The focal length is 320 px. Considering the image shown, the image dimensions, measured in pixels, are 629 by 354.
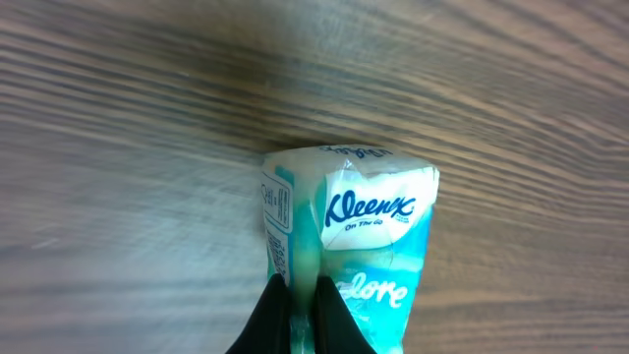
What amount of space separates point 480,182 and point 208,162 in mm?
118

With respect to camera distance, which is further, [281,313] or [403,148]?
[403,148]

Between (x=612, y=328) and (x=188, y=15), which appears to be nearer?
(x=188, y=15)

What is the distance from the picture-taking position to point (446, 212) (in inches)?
5.81

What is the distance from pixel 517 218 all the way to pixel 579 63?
0.239 ft

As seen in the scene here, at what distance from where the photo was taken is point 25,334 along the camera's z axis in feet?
0.448

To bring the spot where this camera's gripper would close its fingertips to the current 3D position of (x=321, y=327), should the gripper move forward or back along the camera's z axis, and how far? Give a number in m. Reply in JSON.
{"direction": "back", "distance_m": 0.027}

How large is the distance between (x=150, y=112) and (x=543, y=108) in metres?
0.158

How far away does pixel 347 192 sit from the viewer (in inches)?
3.65

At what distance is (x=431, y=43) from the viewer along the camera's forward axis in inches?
4.65

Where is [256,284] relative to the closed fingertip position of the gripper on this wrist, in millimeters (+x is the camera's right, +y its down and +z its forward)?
(-25, 15, 51)

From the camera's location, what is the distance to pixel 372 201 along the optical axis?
9.6 cm

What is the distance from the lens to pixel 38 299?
0.431 ft

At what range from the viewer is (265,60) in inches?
4.38

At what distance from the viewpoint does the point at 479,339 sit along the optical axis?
0.184 metres

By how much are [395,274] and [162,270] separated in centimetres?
9.7

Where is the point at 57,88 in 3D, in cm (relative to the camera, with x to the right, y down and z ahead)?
(-8.4, -2.9, 10.4)

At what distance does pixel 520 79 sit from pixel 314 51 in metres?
0.086

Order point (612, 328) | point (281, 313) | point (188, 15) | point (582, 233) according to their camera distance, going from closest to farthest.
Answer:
point (281, 313)
point (188, 15)
point (582, 233)
point (612, 328)

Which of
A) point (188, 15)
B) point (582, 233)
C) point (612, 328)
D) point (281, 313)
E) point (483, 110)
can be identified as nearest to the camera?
point (281, 313)

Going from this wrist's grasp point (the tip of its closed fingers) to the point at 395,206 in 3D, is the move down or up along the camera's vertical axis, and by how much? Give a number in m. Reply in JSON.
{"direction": "up", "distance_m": 0.025}

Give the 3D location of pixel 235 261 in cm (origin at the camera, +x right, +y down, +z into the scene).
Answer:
(-3.3, 3.7, 13.9)

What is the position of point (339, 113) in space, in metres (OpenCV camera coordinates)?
(0.011, -0.024, 0.122)

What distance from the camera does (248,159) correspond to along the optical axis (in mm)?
124

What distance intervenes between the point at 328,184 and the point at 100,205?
9.1cm

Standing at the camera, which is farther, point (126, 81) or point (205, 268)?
point (205, 268)

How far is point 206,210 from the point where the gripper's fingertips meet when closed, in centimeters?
5.8
